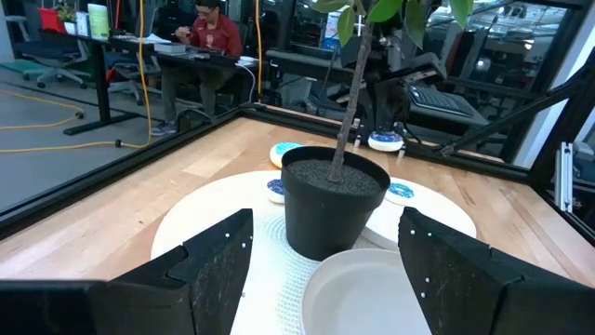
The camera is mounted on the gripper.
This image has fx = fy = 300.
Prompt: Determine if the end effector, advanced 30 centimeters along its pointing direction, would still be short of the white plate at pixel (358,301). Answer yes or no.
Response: No.

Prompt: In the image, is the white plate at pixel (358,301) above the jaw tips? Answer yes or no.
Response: No.

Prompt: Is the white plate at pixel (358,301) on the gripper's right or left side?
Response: Right, that's it.

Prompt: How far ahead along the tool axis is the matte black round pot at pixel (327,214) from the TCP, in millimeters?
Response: About 172 millimeters along the axis.

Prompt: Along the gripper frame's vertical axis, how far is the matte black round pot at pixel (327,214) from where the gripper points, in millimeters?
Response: Move the gripper 88 millimeters down.

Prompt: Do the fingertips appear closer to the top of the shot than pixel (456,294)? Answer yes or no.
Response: Yes.

